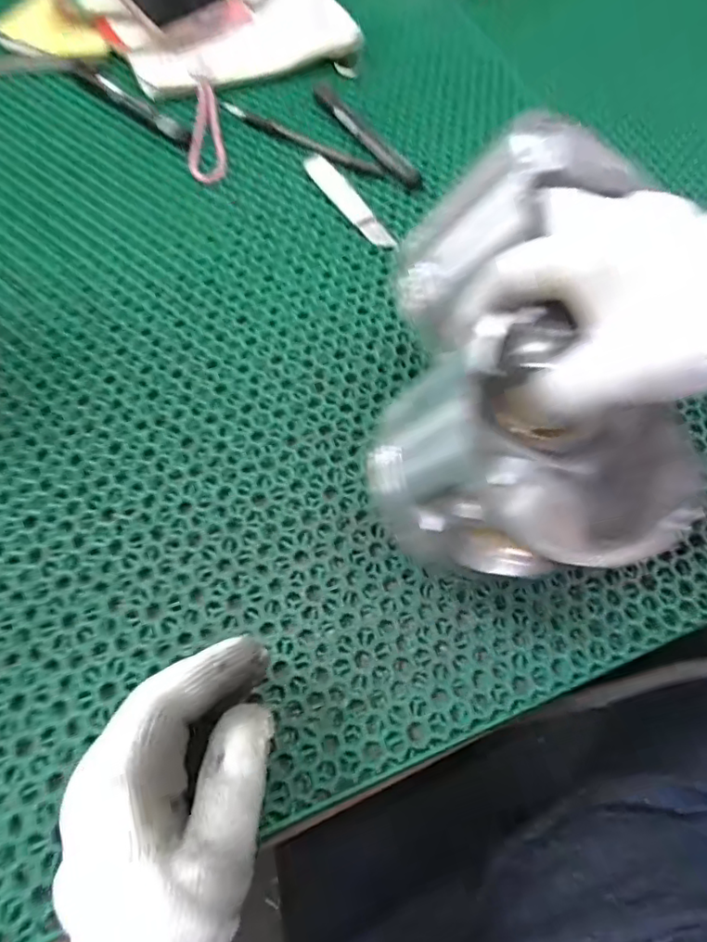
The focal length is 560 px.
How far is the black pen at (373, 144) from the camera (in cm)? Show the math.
Edges: (315, 88), (420, 188)
Actual span across the line of sight ≈ 12.2 cm
Span in the image = √((420 - 315)² + (188 - 88)²) = 145 px
Depth = focal length × actual span / span in the image = 560 × 12.2 / 145 = 47.1 cm
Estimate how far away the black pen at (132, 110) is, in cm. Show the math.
Edges: (75, 69), (190, 142)
Actual span across the line of sight ≈ 11.5 cm
Span in the image = √((190 - 75)² + (142 - 69)²) = 136 px
Depth = focal length × actual span / span in the image = 560 × 11.5 / 136 = 47.4 cm
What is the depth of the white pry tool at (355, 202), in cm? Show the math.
Edges: (309, 157), (390, 249)
Actual span across the line of sight ≈ 9.7 cm
Span in the image = √((390 - 309)² + (249 - 157)²) = 123 px
Depth = focal length × actual span / span in the image = 560 × 9.7 / 123 = 44.2 cm
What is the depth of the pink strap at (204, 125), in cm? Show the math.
Edges: (199, 78), (214, 184)
Actual span across the line of sight ≈ 8.9 cm
Span in the image = √((214 - 199)² + (184 - 78)²) = 107 px
Depth = focal length × actual span / span in the image = 560 × 8.9 / 107 = 46.6 cm
